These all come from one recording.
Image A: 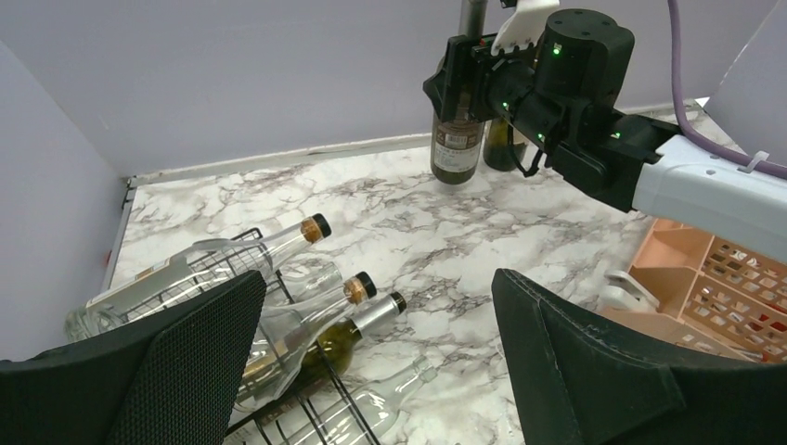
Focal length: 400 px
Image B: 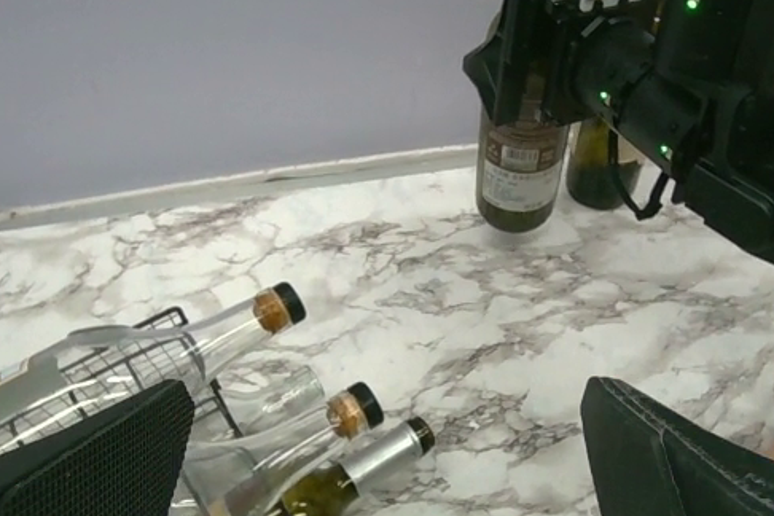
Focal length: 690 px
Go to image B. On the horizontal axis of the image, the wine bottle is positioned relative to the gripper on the left.
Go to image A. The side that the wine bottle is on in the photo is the left.
